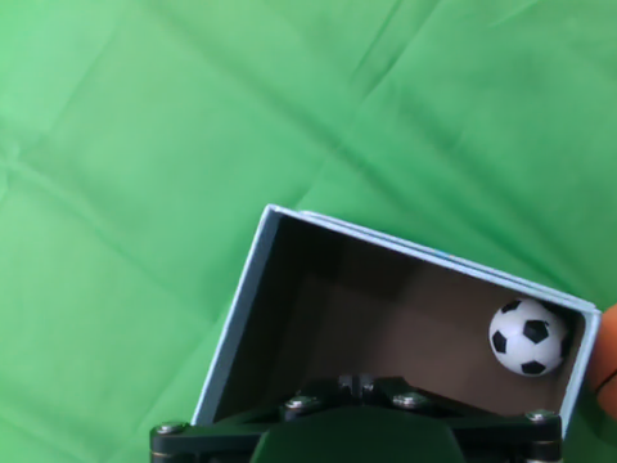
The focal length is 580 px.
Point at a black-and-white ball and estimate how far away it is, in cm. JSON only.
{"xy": [530, 336], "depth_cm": 25.6}
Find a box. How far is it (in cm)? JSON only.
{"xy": [357, 302], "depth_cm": 31.5}
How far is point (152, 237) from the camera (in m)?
0.360
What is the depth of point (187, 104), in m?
0.364
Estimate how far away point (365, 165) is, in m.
0.327
